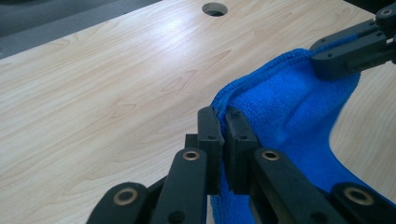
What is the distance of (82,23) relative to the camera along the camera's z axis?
1.29 metres

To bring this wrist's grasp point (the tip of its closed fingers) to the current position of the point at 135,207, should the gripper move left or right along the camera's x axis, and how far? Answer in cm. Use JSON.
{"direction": "left", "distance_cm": 2.6}

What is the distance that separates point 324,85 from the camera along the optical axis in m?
0.15

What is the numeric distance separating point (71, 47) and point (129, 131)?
0.19 m

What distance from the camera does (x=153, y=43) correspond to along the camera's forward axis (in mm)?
323

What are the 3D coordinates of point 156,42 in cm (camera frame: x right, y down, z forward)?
(-6.7, -11.2, 32.5)

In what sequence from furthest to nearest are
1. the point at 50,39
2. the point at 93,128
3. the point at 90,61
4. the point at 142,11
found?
the point at 50,39 > the point at 142,11 > the point at 90,61 > the point at 93,128

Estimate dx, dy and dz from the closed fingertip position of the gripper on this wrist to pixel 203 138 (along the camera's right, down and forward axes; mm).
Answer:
(-8, 3, -37)

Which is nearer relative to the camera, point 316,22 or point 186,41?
point 186,41

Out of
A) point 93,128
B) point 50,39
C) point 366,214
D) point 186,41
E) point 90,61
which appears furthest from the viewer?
point 50,39

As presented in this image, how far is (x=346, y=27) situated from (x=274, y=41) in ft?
0.52

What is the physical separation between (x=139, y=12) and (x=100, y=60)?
0.13 metres

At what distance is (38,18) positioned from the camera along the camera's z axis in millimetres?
1295

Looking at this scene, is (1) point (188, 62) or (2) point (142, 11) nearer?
(1) point (188, 62)

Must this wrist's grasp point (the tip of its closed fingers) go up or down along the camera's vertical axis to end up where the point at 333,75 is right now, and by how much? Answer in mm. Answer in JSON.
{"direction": "up", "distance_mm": 33}

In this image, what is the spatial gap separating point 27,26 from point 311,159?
1.67 m

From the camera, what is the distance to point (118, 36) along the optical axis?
0.33 m

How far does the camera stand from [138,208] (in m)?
0.05

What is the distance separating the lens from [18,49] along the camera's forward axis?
113.5cm

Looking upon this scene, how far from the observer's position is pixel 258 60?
1.029 ft

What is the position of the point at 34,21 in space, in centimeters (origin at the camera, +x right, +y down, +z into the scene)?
(-103.8, -57.9, 127.8)

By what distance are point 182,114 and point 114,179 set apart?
103 mm

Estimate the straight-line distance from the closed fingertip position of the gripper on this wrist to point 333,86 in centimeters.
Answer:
10.2

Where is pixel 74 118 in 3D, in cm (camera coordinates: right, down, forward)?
(-14.9, 0.7, 24.2)

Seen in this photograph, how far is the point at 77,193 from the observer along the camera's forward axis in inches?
7.71

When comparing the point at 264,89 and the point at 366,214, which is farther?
the point at 264,89

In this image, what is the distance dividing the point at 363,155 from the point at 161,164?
23.1cm
